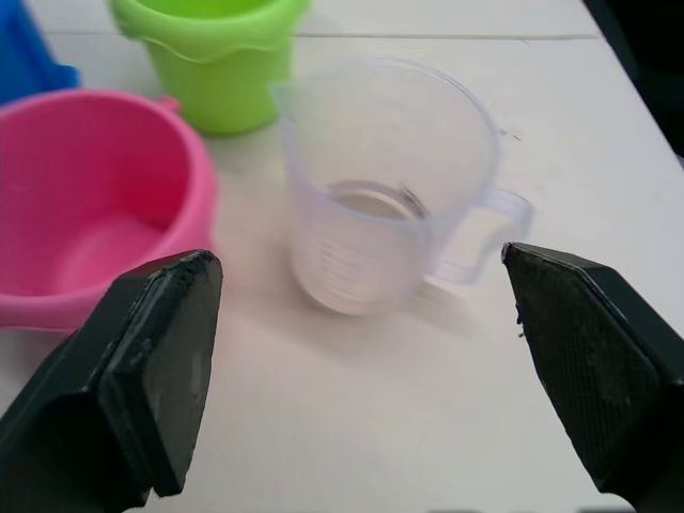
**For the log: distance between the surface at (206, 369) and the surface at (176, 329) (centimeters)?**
1.7

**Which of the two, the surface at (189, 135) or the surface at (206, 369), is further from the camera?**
surface at (189, 135)

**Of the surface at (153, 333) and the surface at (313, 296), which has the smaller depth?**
surface at (153, 333)

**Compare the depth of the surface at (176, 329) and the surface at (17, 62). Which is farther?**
surface at (17, 62)

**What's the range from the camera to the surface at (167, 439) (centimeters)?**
6.3

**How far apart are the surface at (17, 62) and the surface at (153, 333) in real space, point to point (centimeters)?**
25.1

